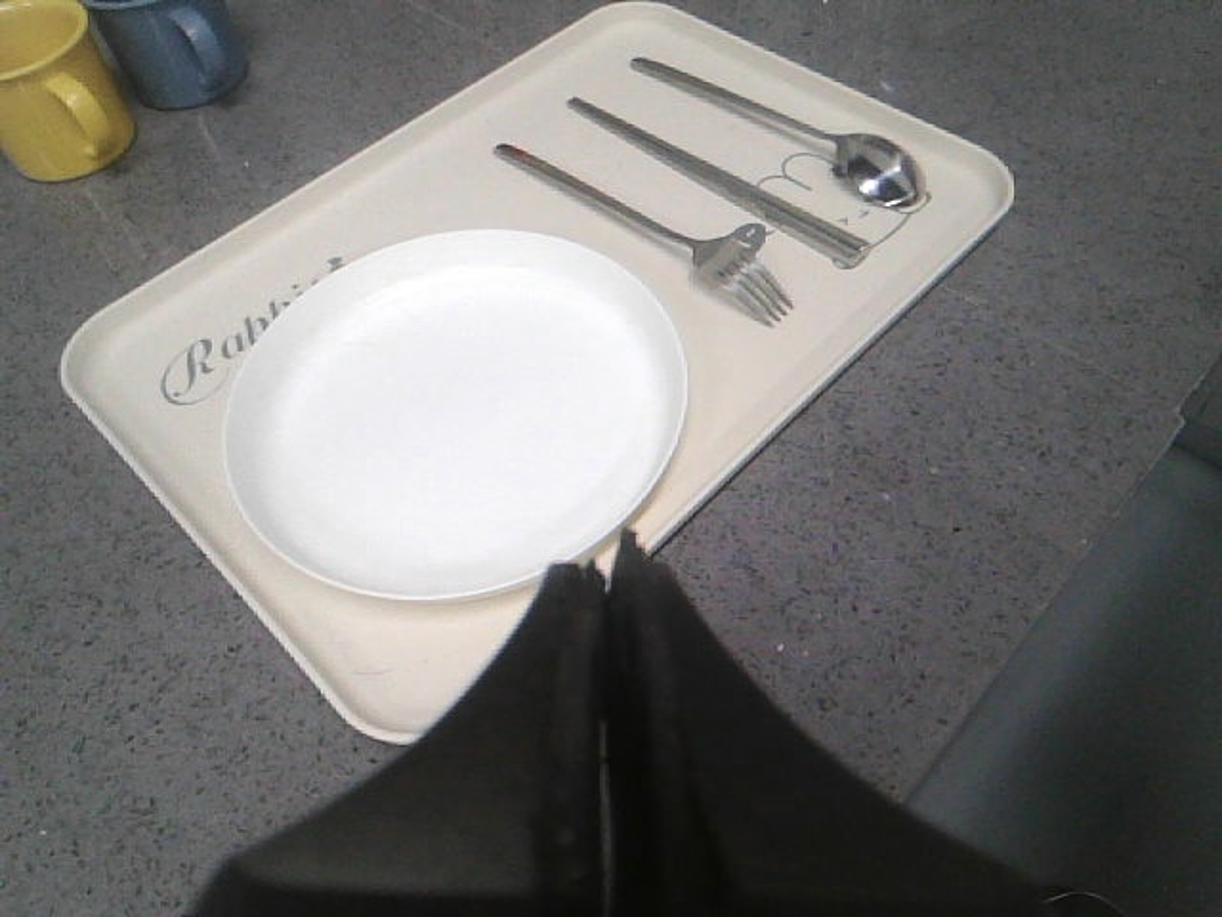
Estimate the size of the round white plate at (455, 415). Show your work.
True span ~ 18.1 cm
Opposite edges: (228, 414), (682, 414)
Span in pixels = 682 - 228 = 454 px
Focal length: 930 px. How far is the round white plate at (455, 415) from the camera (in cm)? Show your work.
Depth = focal length * true span / span in pixels = 930 * 18.1 / 454 = 37.1 cm
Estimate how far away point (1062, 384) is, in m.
0.380
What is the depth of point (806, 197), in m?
0.455
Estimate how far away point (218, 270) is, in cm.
44.9
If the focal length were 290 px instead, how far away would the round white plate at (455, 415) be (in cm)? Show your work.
Depth = focal length * true span / span in pixels = 290 * 18.1 / 454 = 11.6 cm
